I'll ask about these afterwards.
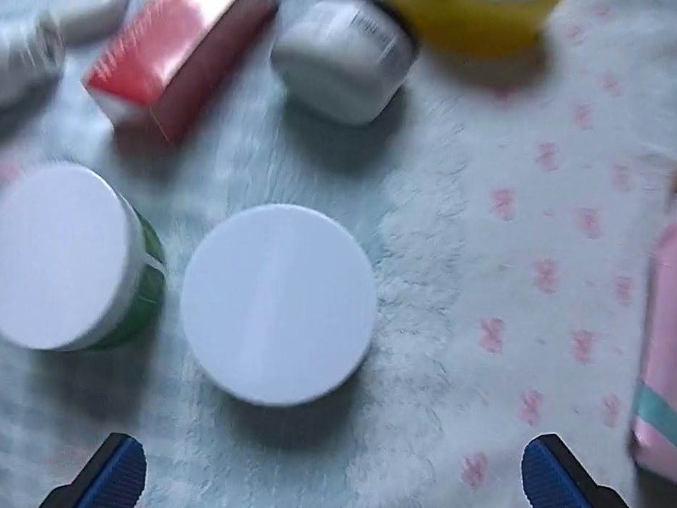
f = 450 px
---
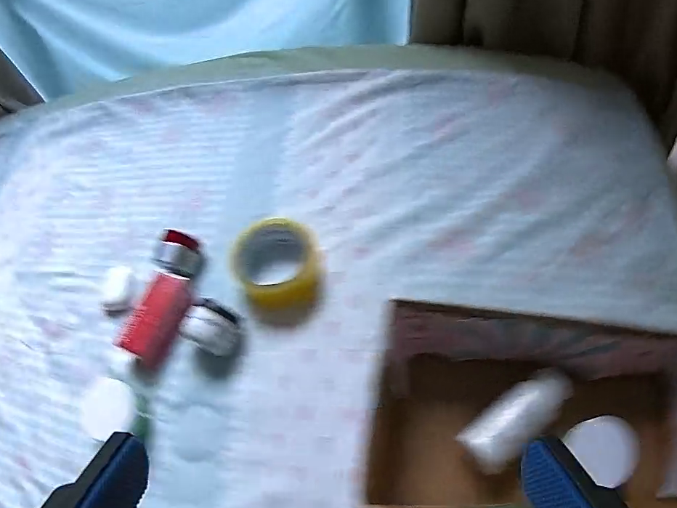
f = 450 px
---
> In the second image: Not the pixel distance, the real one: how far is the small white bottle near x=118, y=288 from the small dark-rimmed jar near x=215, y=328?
0.172 m.
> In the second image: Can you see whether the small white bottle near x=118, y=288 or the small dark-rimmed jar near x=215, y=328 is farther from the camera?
The small white bottle.
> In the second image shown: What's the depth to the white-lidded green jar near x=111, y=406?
0.419 m.
